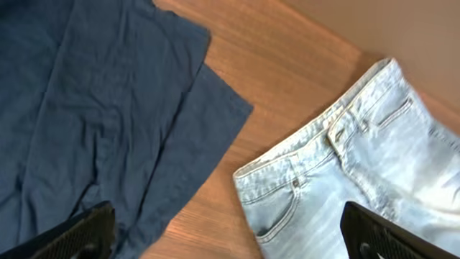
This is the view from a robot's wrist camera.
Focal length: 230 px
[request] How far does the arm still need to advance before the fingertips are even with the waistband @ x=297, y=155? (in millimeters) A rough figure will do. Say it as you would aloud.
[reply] two hundred thirty-four millimetres
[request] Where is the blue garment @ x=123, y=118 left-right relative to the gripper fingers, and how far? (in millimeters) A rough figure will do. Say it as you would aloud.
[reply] left: one hundred twenty-four millimetres
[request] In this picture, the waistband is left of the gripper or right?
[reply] right
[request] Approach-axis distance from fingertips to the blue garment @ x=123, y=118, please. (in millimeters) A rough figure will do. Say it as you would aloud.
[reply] one hundred seventy-nine millimetres
